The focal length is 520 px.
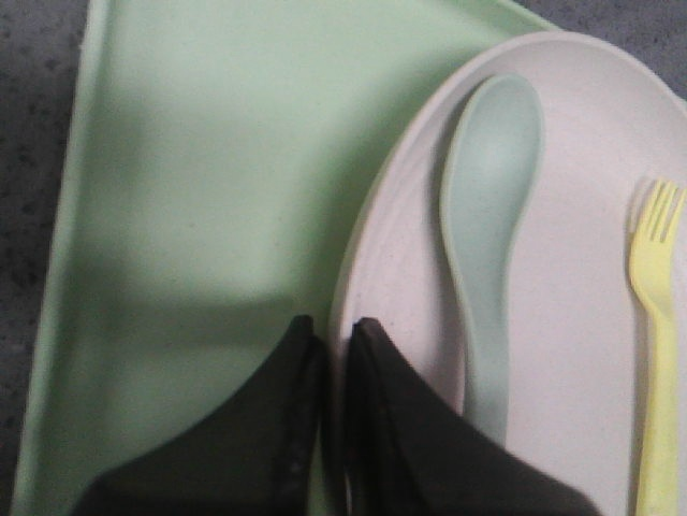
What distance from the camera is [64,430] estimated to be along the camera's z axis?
0.337 ft

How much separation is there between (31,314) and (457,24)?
6.07 inches

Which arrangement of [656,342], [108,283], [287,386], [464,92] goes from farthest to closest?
[656,342] > [464,92] > [108,283] > [287,386]

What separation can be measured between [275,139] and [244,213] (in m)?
0.022

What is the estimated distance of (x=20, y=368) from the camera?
0.103 m

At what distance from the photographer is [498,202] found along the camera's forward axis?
0.555ft

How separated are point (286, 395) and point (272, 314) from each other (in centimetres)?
4.9

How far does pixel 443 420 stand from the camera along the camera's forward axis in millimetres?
79

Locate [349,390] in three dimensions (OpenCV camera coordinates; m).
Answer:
(0.001, 0.032, 0.109)

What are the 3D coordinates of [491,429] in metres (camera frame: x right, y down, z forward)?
(0.045, 0.059, 0.161)

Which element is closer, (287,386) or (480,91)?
(287,386)

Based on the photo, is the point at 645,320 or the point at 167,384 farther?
the point at 645,320

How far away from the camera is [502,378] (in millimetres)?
166

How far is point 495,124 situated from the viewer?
0.543 ft

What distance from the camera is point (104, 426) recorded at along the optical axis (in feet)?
0.353

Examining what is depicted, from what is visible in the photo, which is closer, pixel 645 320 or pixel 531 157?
pixel 531 157

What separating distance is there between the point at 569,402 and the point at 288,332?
0.413ft

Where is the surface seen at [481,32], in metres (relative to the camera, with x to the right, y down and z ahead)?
(0.049, -0.071, 0.188)

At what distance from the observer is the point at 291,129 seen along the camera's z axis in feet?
0.466

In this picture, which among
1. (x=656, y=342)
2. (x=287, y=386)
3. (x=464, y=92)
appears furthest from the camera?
(x=656, y=342)

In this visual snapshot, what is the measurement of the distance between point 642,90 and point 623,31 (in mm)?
79

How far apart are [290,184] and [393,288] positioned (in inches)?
1.67

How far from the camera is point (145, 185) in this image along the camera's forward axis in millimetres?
119
